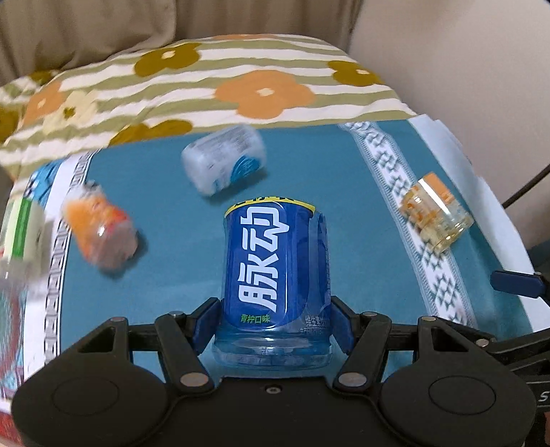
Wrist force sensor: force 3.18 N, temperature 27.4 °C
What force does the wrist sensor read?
The wrist sensor reads a force of 3.18 N.
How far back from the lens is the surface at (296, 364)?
0.112 m.
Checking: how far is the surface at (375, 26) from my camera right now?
Estimated at 0.928 m.
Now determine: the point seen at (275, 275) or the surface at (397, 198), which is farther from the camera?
The surface at (397, 198) lies farther out.
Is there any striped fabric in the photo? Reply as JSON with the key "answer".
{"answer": "yes"}
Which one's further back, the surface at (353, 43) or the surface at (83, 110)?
The surface at (353, 43).
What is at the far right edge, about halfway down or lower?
It is a black mechanical part with a blue piece on it.
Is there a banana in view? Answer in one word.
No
